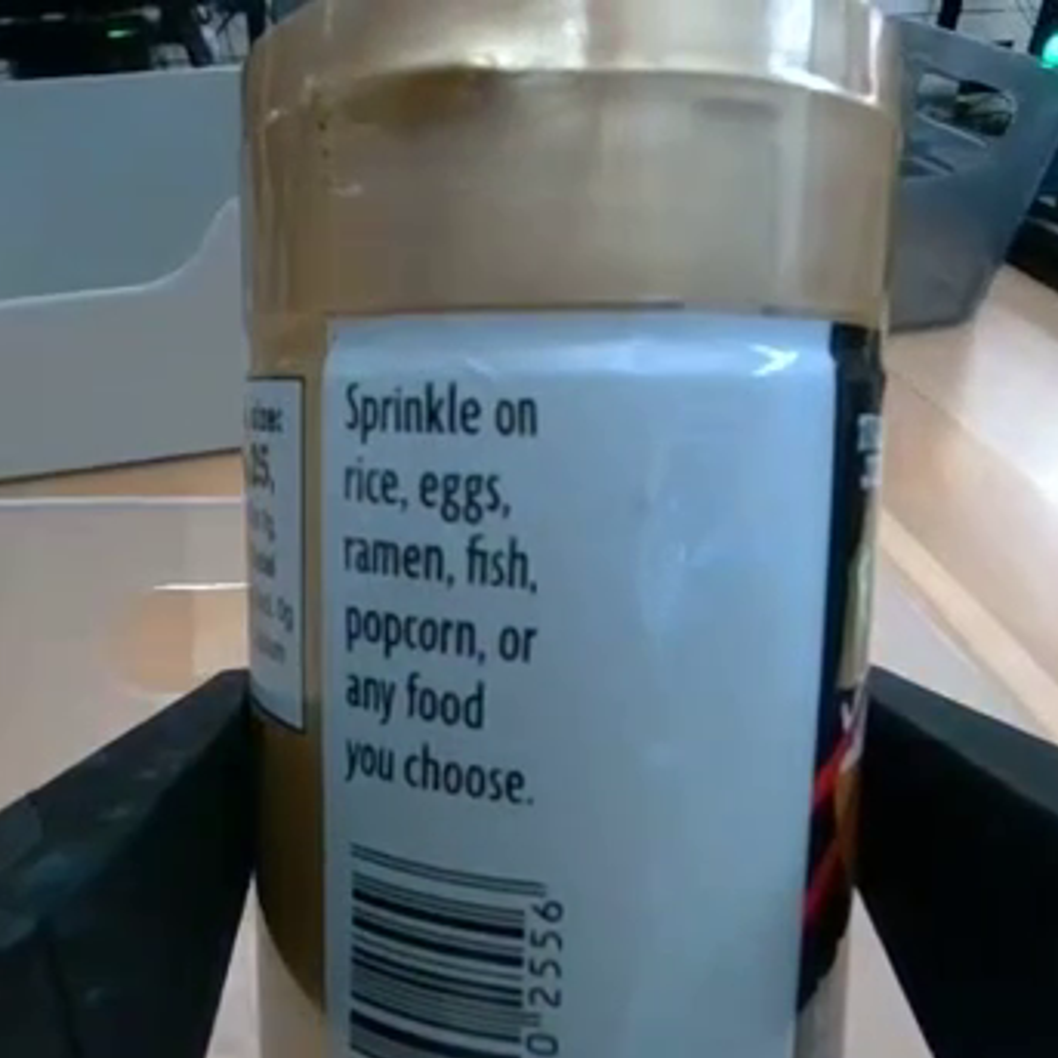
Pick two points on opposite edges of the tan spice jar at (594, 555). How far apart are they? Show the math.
Real size: about 5.1 cm
Endpoints: (248, 555), (874, 555)
Size in the image = 874 - 248 = 626 px
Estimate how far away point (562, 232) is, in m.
0.070
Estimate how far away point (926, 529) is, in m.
0.272
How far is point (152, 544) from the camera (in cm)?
27.2
